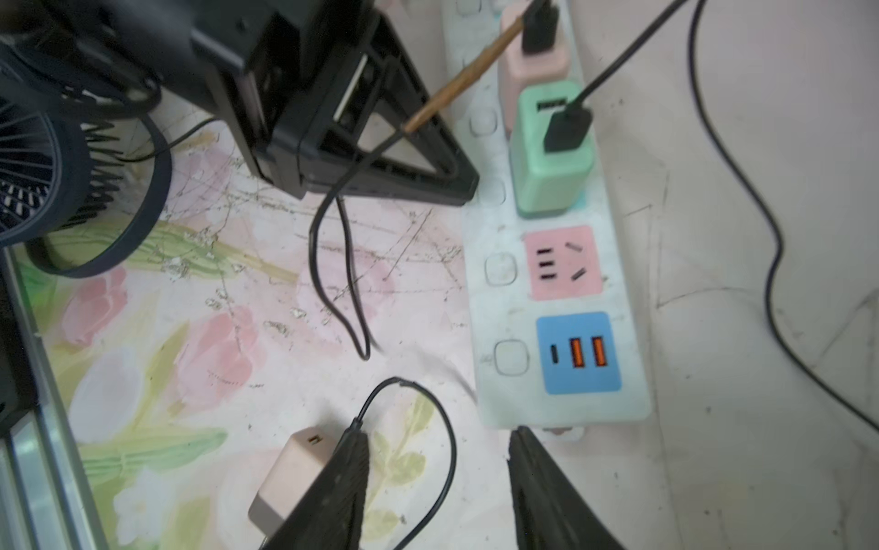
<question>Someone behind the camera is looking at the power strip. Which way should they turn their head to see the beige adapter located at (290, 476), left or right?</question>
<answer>left</answer>
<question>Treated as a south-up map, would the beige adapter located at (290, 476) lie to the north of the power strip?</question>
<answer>yes</answer>
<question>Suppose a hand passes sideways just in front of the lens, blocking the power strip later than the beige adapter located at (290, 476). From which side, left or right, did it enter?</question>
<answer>left</answer>
